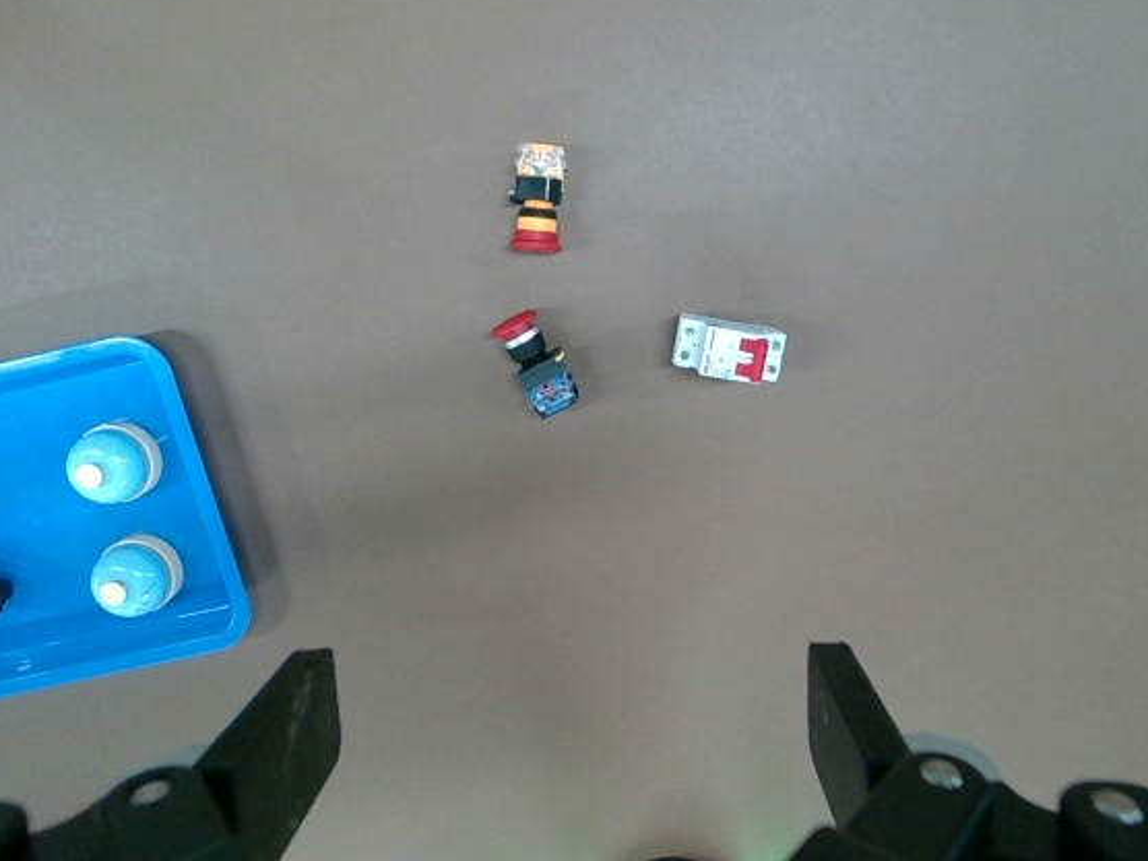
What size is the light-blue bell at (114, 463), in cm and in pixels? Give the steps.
True size: about 6.2 cm
Edge pixels: (114, 422), (114, 502)
Apparent size = 502 - 422 = 80 px
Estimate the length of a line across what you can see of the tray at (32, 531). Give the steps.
True size: about 26.3 cm
Edge pixels: (41, 354), (109, 671)
Apparent size = sqrt((109 - 41)^2 + (671 - 354)^2) = 324 px
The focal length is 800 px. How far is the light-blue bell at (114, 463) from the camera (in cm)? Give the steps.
Depth = focal length * true size / apparent size = 800 * 6.2 / 80 = 62.0 cm
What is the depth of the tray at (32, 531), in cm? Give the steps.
Depth = focal length * true size / apparent size = 800 * 26.3 / 324 = 64.9 cm
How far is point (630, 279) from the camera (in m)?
0.61
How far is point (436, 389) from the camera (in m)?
0.63
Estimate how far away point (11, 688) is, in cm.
64.5
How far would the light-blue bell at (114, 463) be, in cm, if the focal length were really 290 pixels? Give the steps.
Depth = focal length * true size / apparent size = 290 * 6.2 / 80 = 22.5 cm
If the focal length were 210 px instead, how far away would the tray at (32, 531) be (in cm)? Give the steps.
Depth = focal length * true size / apparent size = 210 * 26.3 / 324 = 17.0 cm
